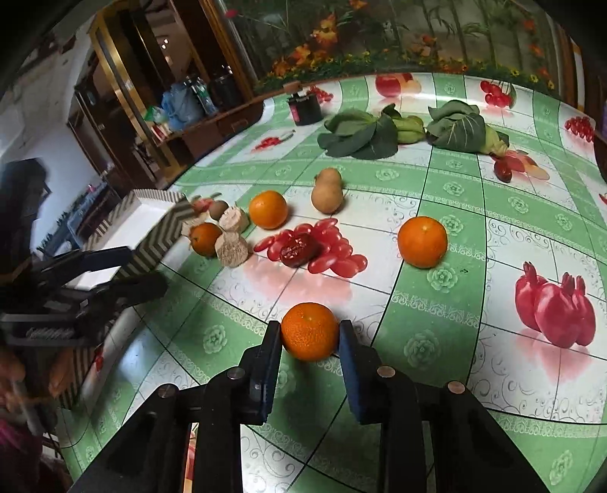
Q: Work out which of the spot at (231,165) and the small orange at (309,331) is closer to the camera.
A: The small orange at (309,331), by the look of it.
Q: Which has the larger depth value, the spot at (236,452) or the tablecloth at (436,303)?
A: The tablecloth at (436,303) is deeper.
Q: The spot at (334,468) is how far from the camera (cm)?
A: I'd estimate 8.3 centimeters.
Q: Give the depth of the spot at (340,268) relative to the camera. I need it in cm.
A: Roughly 15.6 centimeters.
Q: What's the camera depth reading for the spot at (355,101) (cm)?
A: I'd say 37.6 centimeters.
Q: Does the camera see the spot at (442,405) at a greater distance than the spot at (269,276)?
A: no
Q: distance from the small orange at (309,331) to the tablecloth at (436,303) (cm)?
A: I get 7.6 centimeters.
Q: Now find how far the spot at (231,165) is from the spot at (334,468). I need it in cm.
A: Around 40.3 centimeters, point to point.
